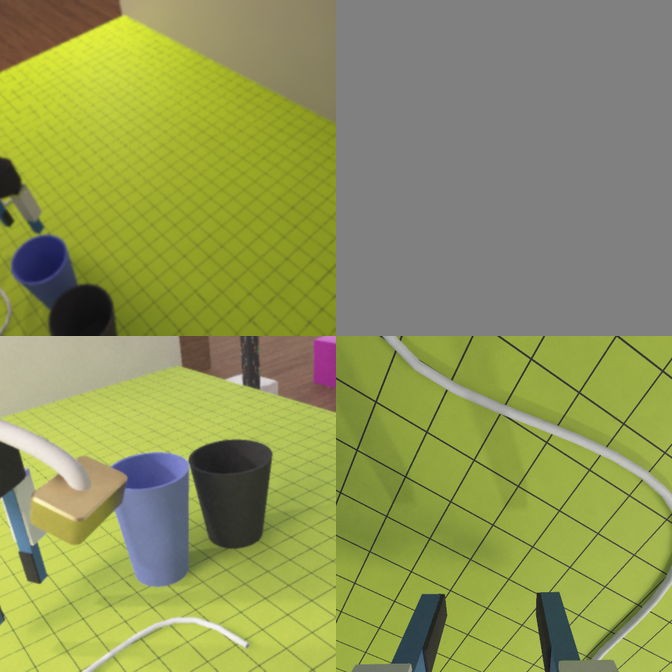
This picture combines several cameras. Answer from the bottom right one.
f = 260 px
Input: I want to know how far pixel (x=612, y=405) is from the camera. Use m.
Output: ~0.126 metres
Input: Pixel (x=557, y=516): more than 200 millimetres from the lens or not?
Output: no
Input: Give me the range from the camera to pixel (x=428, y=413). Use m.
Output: ~0.129 metres
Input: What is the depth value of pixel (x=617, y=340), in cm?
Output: ~11.6 centimetres
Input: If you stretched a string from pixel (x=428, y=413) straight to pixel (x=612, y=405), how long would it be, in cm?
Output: ~9.2 centimetres
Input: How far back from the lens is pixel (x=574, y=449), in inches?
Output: ~5.3 inches
